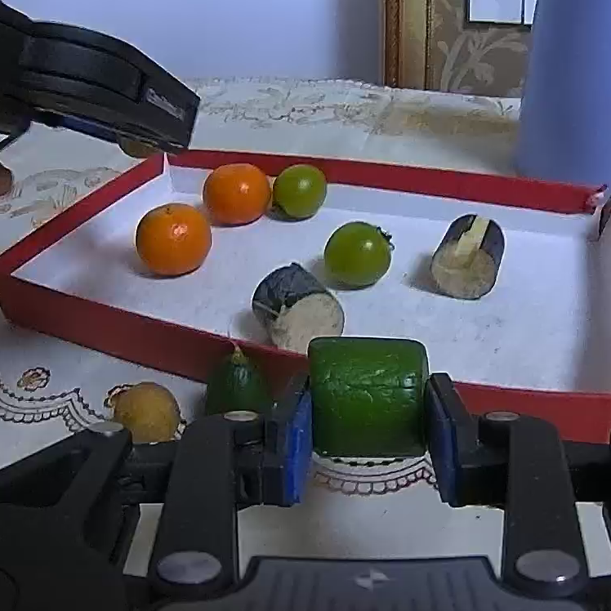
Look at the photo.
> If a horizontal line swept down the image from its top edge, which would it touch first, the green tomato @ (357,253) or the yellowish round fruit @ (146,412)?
the green tomato
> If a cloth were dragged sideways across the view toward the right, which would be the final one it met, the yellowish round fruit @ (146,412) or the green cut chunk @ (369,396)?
the green cut chunk
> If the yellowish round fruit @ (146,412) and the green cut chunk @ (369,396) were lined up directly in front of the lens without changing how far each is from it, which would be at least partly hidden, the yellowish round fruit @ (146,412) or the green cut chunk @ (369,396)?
the yellowish round fruit
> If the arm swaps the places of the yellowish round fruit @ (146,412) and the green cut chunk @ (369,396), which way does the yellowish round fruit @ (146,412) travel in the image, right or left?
right
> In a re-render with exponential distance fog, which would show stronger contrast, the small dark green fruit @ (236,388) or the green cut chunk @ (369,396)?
the green cut chunk
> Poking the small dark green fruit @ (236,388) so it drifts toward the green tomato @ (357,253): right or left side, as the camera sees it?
left
